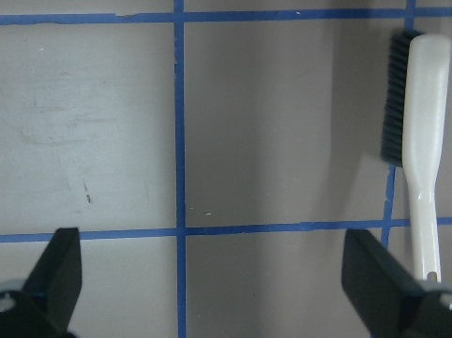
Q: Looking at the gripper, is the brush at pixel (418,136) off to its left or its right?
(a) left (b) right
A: b
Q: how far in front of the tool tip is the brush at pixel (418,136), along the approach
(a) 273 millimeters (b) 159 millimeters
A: a
